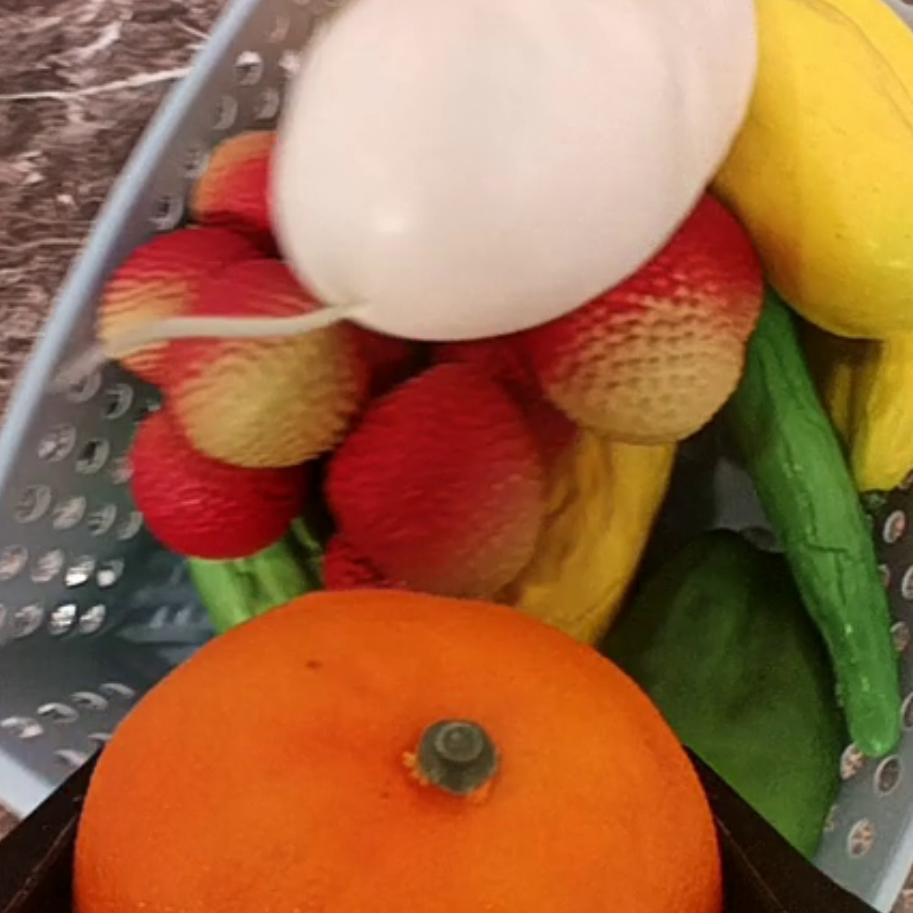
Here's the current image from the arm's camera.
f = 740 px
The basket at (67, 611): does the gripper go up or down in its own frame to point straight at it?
Move down.

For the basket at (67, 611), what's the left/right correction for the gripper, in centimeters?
Best guess: 8.7 cm left.

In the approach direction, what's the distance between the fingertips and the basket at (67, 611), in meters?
0.076 m along the approach axis.

